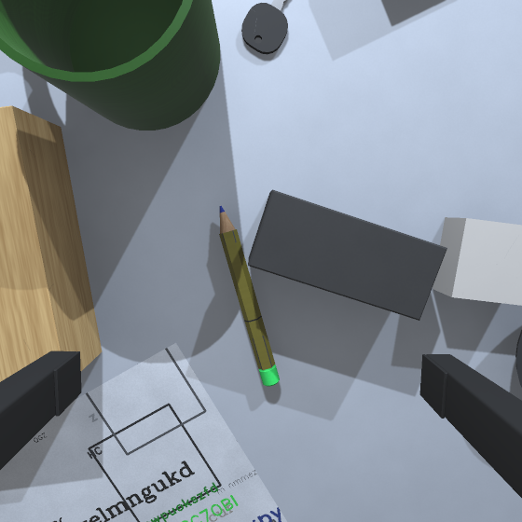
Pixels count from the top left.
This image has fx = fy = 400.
Question: What vertical offset, in the gripper frame, lies between the key seen at 265,26 and the gripper's approach axis? I need it in cm. A rough figure will do. Tell me briefly.
Answer: Looks like 14 centimeters up.

Question: Would you say the block seen at 40,249 is left or right of the gripper? Tell me briefly.
Answer: From what I can see, left.

Question: Side of the box seen at 345,255 with respect to the end effector: left or right? Tell me briefly.
Answer: right

Question: What tool-frame translation puts the tip on the pencil seen at 248,300? I need it in cm. A rough figure will do. Reply in plain English.
Answer: To get to the pencil seen at 248,300: 0 centimeters to the left, 0 centimeters up and 9 centimeters forward.

Question: closer to the fingers: the spot at 376,313 or the spot at 138,139
Answer in a sentence.
Answer: Closer one's the spot at 376,313.

